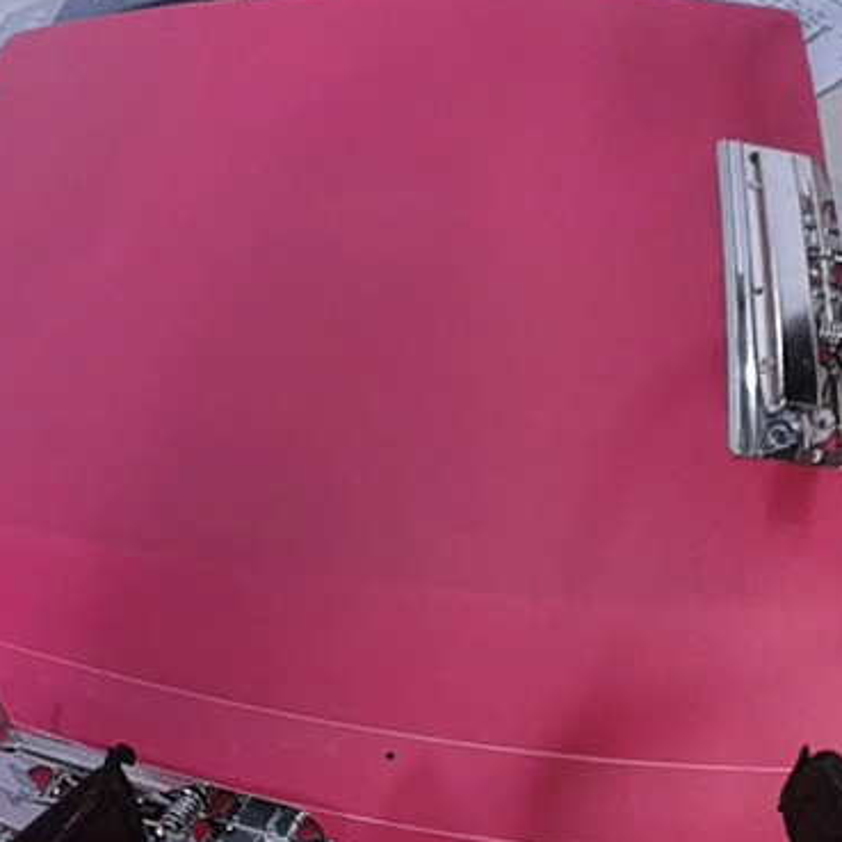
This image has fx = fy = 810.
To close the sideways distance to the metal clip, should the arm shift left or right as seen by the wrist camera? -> Right
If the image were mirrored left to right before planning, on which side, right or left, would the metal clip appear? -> Left
